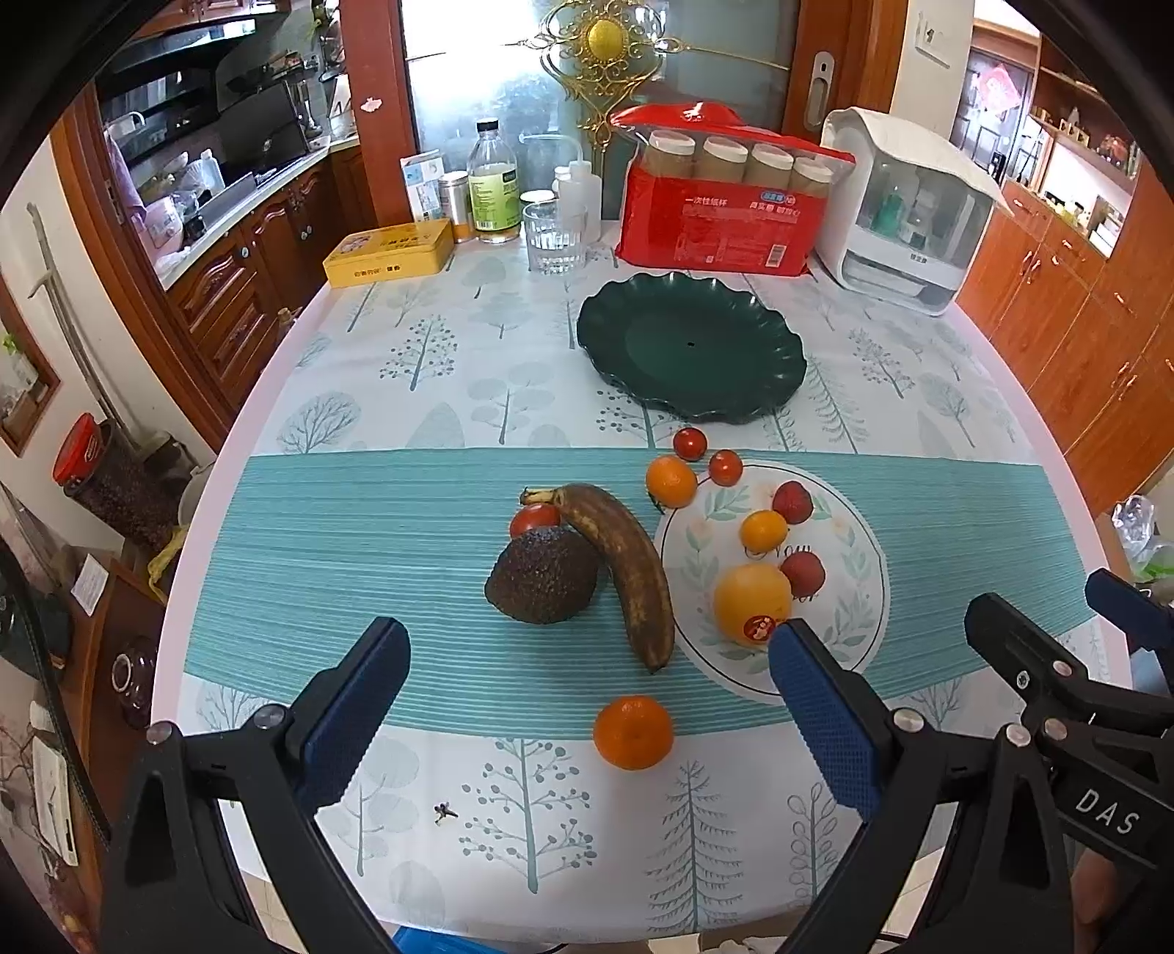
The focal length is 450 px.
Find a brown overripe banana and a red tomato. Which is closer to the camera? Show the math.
Brown overripe banana: at (588, 508), depth ≈ 31.3 cm
Red tomato: at (723, 465), depth ≈ 34.8 cm
Depths: 31.3 < 34.8
Closer to the camera: brown overripe banana
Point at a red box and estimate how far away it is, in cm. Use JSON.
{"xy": [674, 223], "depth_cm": 49.0}
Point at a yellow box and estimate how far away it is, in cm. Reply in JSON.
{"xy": [409, 249], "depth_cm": 51.9}
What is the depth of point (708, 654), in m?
0.287
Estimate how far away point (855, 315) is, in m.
0.528
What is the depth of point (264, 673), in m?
0.265
